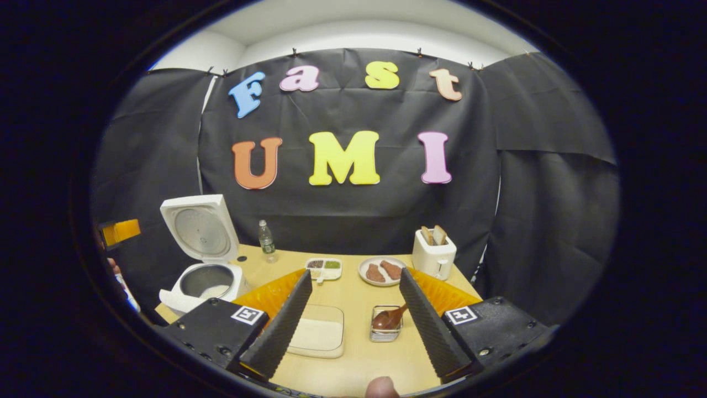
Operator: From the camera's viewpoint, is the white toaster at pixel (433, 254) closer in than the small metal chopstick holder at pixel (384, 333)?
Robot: no
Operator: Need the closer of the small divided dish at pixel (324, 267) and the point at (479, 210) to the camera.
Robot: small divided dish at pixel (324, 267)
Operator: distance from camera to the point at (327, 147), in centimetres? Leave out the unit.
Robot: 84.8
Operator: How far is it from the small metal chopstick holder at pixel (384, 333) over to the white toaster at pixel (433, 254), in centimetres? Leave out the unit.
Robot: 33.5
